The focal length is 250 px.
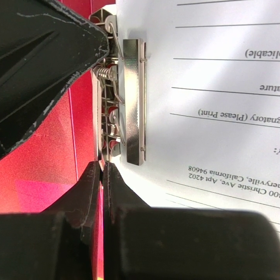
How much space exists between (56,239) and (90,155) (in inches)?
5.35

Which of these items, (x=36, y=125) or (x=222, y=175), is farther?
(x=222, y=175)

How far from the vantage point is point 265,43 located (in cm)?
10.7

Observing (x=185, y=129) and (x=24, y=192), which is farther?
(x=24, y=192)

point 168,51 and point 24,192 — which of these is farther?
point 24,192

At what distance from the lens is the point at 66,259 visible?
3.8 centimetres

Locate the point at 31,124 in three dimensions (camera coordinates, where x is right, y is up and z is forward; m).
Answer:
(-0.044, 0.006, 0.096)

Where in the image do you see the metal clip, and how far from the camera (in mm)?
(133,99), 137 mm

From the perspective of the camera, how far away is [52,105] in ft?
0.344

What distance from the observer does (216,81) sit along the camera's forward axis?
120 millimetres

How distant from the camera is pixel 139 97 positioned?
13.5 centimetres

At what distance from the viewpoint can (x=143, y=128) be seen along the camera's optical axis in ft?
0.468

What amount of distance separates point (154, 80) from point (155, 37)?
21 millimetres

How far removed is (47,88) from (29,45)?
20mm

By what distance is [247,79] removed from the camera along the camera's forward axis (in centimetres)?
11.5

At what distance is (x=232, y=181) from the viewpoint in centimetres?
13.5

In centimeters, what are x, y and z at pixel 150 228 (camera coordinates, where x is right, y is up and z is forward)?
(0.1, -1.1, 3.3)

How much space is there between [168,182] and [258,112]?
60 millimetres
